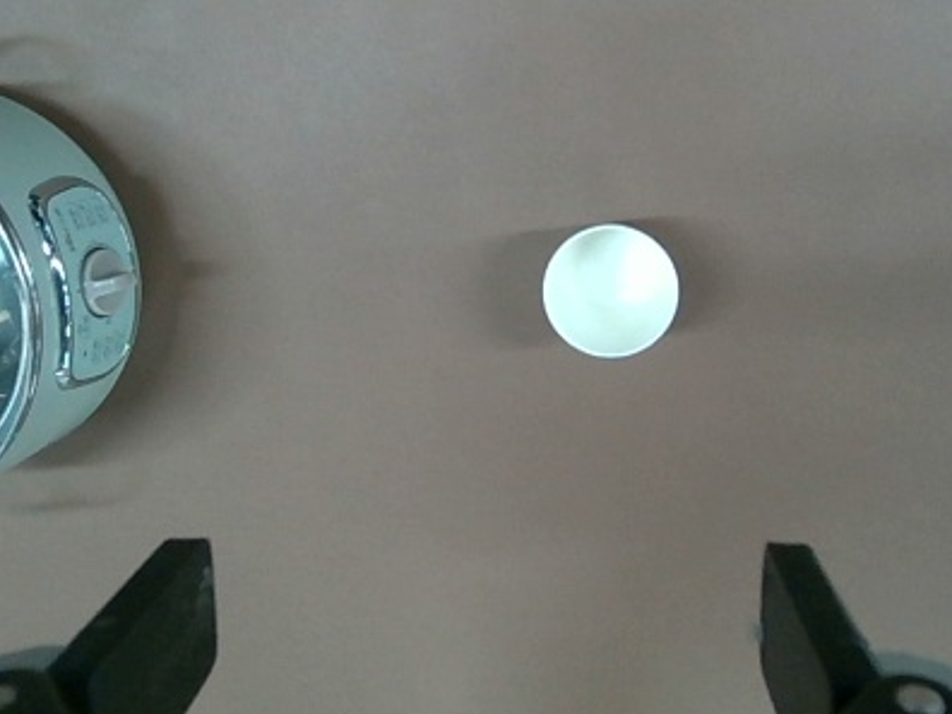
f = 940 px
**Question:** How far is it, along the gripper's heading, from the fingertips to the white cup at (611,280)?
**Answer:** 44.2 cm

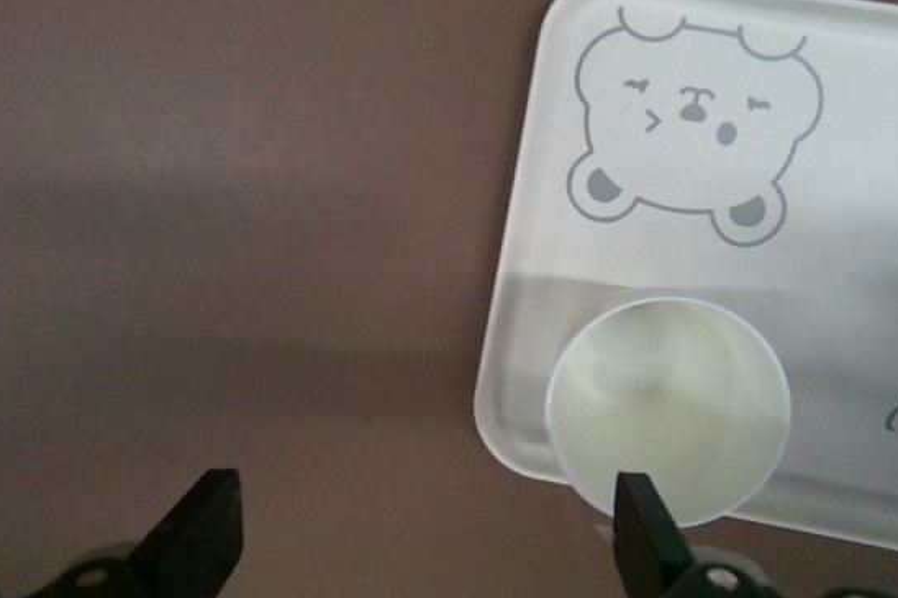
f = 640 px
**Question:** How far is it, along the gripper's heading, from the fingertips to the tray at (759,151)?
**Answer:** 11.4 cm

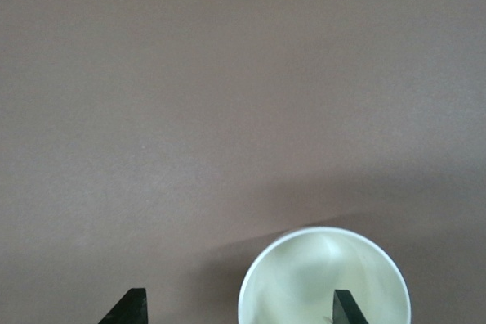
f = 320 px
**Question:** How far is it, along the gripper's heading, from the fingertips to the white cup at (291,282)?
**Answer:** 5.0 cm

